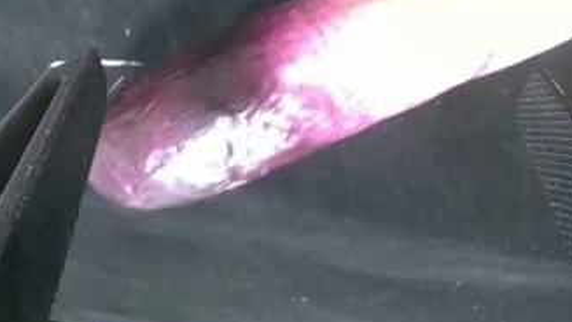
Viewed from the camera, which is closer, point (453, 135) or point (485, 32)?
point (485, 32)

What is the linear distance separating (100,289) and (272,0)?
240mm

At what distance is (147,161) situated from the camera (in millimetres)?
153

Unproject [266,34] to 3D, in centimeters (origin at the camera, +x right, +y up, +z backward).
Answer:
(-0.5, 3.1, -13.4)

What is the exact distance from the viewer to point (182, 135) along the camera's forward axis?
14.6 centimetres

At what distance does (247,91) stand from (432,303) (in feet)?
0.512

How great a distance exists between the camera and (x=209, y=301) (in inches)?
12.15

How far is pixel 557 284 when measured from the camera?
21.7cm

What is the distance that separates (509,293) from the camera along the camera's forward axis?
0.229m

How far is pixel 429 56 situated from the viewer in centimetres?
12.1

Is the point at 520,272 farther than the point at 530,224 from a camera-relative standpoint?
Yes

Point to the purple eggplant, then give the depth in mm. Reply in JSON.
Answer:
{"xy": [362, 60], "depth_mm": 125}

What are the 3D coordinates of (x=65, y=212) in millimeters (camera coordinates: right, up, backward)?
(-41, -10, -107)

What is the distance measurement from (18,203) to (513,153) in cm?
14.0

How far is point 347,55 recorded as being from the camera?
126 mm

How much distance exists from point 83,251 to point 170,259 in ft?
0.178

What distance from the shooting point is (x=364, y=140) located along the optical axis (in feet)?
0.612

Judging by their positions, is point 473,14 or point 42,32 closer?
point 473,14
